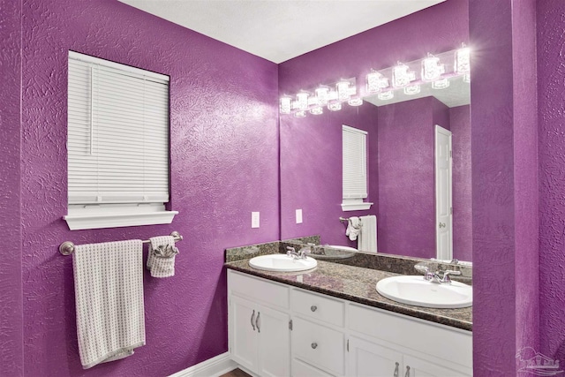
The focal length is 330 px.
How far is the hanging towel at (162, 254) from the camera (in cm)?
197.5
